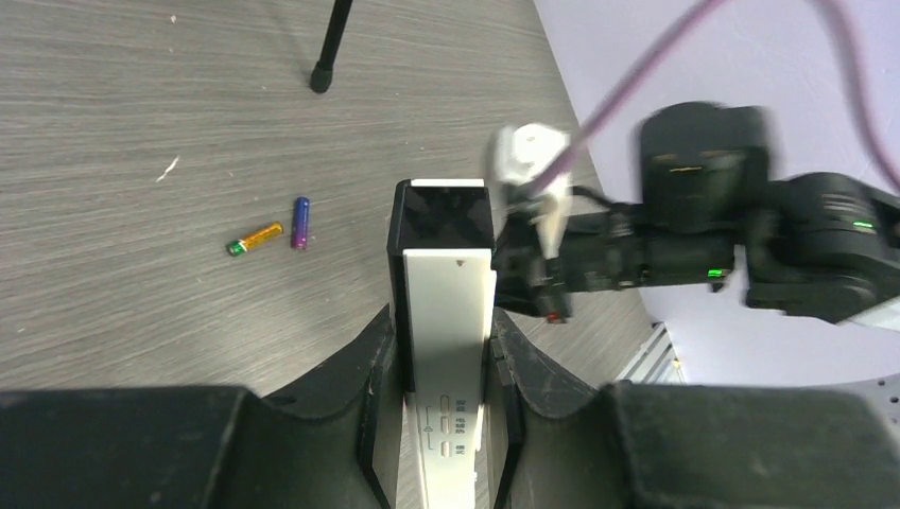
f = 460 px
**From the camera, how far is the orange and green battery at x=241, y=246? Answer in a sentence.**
The distance between the lens and the orange and green battery at x=241, y=246 is 12.9in.

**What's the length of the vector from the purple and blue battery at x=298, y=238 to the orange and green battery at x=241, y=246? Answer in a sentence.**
The segment joining the purple and blue battery at x=298, y=238 and the orange and green battery at x=241, y=246 has a length of 1.8in.

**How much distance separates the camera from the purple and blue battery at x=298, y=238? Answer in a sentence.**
From where the picture was taken, the purple and blue battery at x=298, y=238 is about 14.3in away.

